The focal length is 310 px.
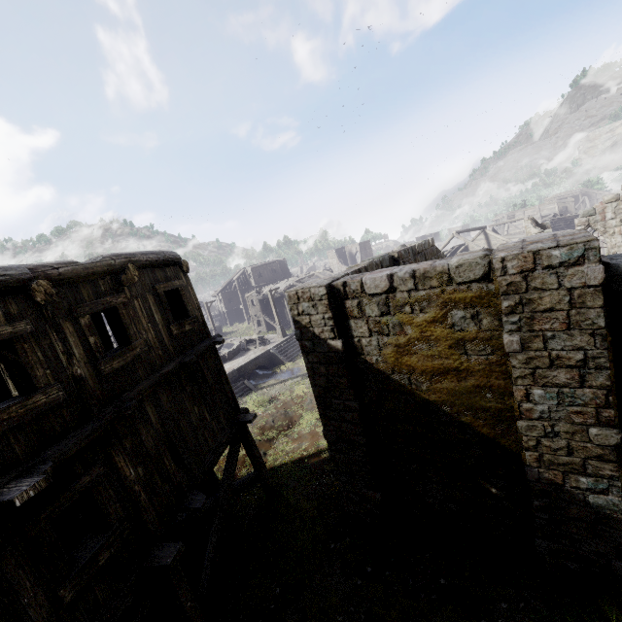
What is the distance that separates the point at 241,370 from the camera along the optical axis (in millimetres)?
24297

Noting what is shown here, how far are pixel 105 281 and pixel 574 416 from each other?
930 centimetres

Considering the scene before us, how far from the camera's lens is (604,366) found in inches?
187

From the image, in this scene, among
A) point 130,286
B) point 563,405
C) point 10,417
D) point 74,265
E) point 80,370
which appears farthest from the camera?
point 130,286

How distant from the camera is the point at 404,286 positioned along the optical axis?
6.44m

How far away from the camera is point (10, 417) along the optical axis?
449cm

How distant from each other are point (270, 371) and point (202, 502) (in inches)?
754

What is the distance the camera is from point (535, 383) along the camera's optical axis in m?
5.32

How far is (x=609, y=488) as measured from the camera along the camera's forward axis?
519 centimetres

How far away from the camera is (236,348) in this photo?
1101 inches

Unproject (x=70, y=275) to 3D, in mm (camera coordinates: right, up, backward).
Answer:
(-4601, 679, -5949)

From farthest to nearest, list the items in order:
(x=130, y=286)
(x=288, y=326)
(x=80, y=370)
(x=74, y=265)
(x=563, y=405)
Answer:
(x=288, y=326) > (x=130, y=286) > (x=74, y=265) > (x=80, y=370) > (x=563, y=405)

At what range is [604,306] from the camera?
4555mm

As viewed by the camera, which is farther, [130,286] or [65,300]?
[130,286]

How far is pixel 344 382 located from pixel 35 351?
6.07 metres

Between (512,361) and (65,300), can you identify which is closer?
(512,361)

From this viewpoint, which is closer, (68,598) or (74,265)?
(68,598)

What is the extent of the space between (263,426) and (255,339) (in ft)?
38.6

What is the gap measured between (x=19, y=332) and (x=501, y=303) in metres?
7.82

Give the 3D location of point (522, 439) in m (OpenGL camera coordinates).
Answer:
(3.90, -2.37, -5.73)

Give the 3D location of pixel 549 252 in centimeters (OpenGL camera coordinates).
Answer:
(360, 89, -469)

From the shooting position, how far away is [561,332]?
4914 millimetres

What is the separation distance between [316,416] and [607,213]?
2083 centimetres
